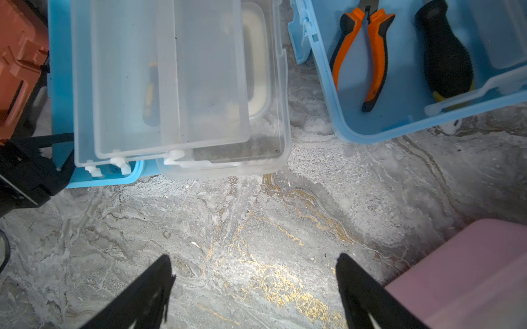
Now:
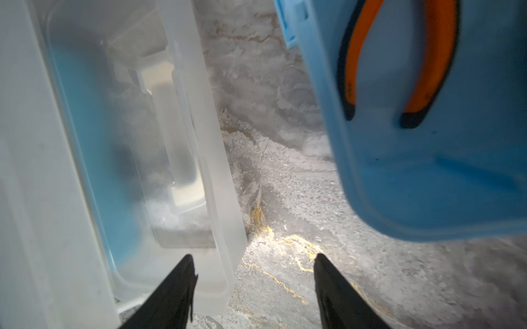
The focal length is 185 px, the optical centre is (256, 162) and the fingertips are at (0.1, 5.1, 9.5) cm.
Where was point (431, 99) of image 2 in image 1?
[377, 94]
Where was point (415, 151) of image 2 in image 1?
[371, 127]
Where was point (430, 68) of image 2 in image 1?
[375, 78]
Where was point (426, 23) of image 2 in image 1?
[372, 58]
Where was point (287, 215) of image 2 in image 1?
[291, 174]
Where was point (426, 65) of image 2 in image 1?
[373, 77]
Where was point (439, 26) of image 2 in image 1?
[378, 59]
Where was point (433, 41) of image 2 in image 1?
[376, 66]
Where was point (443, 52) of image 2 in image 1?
[381, 71]
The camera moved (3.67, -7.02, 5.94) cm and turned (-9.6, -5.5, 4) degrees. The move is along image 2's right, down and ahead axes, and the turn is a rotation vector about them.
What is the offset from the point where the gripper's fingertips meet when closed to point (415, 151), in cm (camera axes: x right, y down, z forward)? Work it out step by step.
In image 1: (371, 127)
Lens distortion: small
Corrected for the turn = (371, 127) rotated by (9.6, 5.5, -4) degrees = (400, 80)
Parallax in y = 80 - 151 = -71 px
Pixels from centre = 80 - 162 = -82 px
Depth = (focal length · move down - pixels from centre · move ahead) / parallax = (185 · (-7.02) - (-82) · 5.94) / (-71) = (-1298.7 - (-487.08)) / (-71) = -811.62 / (-71) = 11.4 cm
Right of the camera = (x - centre x) · depth / focal length = (415 - 256) · 11.4 / 185 = 9.8 cm
Down from the camera = (y - centre y) · depth / focal length = (151 - 162) · 11.4 / 185 = -0.7 cm
Offset = (right, down, depth) - fingertips = (9.8, -0.7, 11.4) - (0.1, 5.1, 9.5) = (9.7, -5.8, 1.9) cm
Is that point where the fingertips would close? no
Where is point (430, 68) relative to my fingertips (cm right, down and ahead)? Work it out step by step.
In image 1: (375, 78)
Lens distortion: small, but non-square pixels can throw off triangulation
Depth by eye ≈ 10.5 cm
Right of the camera ≈ 10.0 cm
Down from the camera ≈ -4.9 cm
Offset = (right, down, depth) - fingertips = (10.0, -4.9, 10.5) - (0.1, 5.1, 9.5) = (9.9, -10.0, 1.0) cm
Is that point where the fingertips would close? no
